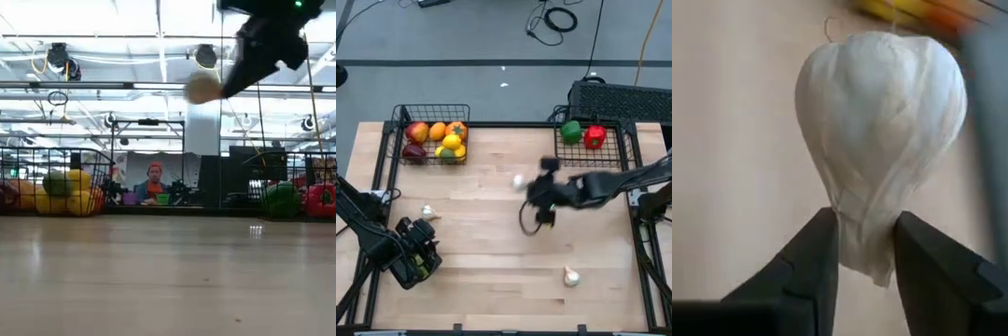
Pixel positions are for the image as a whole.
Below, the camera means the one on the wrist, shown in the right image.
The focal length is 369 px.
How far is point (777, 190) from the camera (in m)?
0.296
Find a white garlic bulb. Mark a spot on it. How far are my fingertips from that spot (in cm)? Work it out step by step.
Where the fingertips would meet: pixel (866, 222), depth ≈ 10.9 cm
White garlic bulb: pixel (880, 106), depth ≈ 9.3 cm
Ahead = object depth - fingertip depth = 9.3 - 10.9 = -1.6 cm
Right of the fingertips ≈ 0.2 cm
Down from the fingertips ≈ -3.2 cm
Distance = √(ahead² + right² + down²) = √((-1.6)² + 0.2² + (-3.2)²) = 3.6 cm
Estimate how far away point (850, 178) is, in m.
0.098
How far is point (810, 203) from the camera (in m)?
0.309
